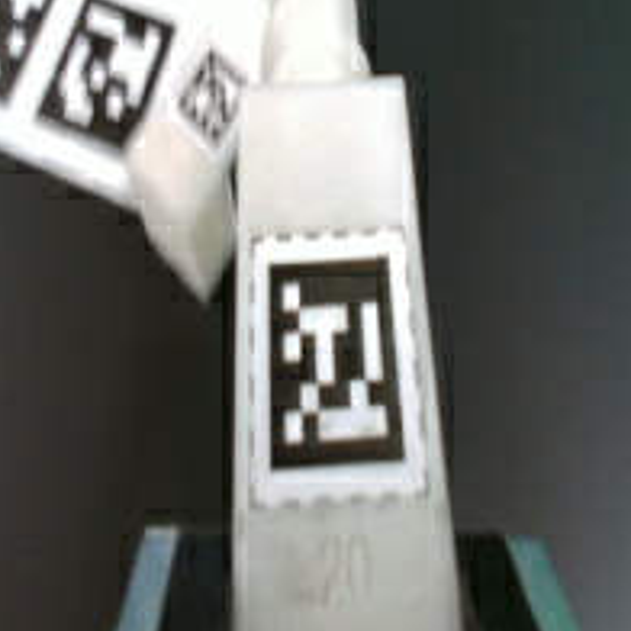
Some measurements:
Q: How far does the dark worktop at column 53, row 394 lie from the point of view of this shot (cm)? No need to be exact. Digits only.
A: 18
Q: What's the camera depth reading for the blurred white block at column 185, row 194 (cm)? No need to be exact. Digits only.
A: 17
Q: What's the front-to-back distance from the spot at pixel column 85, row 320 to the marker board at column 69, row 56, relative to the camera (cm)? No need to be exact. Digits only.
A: 3
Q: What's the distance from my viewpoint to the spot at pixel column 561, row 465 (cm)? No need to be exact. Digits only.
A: 17
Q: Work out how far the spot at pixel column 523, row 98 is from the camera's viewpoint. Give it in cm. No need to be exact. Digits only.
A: 22
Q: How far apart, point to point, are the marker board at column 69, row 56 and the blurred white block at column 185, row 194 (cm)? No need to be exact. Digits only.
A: 9
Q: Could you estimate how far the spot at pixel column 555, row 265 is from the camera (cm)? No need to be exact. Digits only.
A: 19
